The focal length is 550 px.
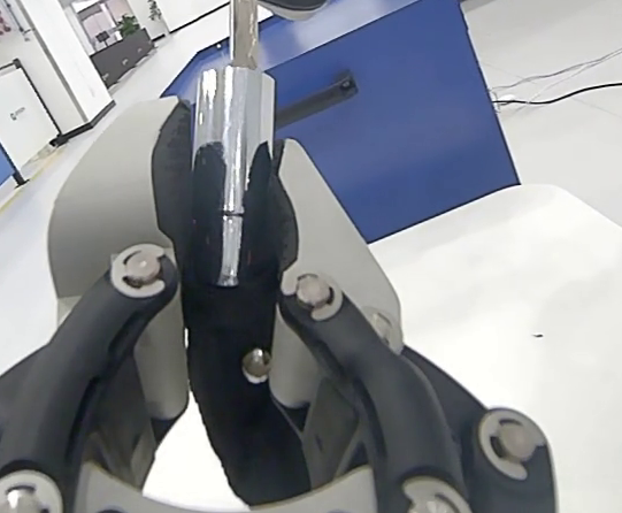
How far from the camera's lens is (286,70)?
1.964ft

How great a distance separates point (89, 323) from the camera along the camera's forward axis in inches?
3.24

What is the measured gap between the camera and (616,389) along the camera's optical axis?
0.38 m

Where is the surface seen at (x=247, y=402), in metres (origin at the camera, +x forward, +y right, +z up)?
(0.116, -0.013, -0.029)

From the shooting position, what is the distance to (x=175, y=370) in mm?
98

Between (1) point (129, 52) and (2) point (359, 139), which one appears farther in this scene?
(1) point (129, 52)

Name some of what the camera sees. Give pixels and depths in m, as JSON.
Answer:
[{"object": "key", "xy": [245, 24], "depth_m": 0.131}, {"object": "lock", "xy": [236, 135], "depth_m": 0.120}]

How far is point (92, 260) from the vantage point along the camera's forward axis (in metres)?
0.10

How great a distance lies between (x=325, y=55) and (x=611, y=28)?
8.123 feet

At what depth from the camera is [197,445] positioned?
1.588 feet

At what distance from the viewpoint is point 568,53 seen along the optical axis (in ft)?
8.12

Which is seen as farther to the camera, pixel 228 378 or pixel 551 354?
pixel 551 354

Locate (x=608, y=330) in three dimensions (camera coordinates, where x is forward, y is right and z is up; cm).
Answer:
(41.9, 20.3, -4.9)

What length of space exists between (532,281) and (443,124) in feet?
0.74

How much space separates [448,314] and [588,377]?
122mm

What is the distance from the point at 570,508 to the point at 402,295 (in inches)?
9.28

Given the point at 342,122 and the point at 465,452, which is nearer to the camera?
the point at 465,452

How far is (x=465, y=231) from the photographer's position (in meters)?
0.59
